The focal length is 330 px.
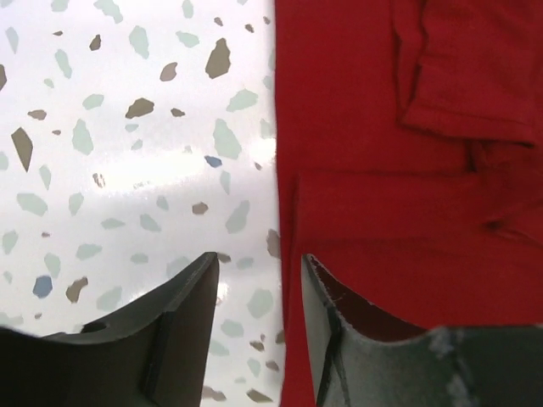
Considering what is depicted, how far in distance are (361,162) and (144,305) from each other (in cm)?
15.3

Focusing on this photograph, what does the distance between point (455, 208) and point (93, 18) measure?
0.242 m

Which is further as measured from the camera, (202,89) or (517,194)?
(202,89)

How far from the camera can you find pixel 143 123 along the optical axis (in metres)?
0.209

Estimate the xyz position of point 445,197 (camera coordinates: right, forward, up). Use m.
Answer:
(0.095, 0.187, 0.005)

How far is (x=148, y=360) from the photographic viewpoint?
0.063 meters

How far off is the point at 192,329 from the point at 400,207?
13.3cm

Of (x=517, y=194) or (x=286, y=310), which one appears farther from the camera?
(x=286, y=310)

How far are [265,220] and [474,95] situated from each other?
0.146 m

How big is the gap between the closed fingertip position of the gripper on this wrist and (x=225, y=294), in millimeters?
84

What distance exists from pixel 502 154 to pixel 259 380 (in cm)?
21.0

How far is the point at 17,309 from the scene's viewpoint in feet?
0.713

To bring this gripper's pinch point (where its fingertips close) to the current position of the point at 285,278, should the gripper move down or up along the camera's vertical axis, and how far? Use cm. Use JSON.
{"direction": "down", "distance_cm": 2.3}

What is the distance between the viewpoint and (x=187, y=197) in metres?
0.213

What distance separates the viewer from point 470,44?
0.642 feet

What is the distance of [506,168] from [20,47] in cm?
30.2

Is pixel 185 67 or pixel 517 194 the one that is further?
pixel 185 67

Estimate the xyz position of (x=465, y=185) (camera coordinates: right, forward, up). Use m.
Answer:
(0.110, 0.191, 0.012)

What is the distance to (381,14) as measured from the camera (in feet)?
0.647

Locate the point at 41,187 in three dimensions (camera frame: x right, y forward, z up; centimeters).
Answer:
(-15.2, 21.1, 1.2)

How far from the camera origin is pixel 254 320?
0.728 feet

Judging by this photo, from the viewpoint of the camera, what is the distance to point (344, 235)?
18.0 centimetres

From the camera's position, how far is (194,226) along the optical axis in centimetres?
21.5

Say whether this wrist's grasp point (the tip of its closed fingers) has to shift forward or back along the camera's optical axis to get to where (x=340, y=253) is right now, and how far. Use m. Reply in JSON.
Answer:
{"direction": "forward", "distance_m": 0.059}

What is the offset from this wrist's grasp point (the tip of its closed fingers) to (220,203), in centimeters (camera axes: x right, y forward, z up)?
(-2.9, 6.6, 2.6)
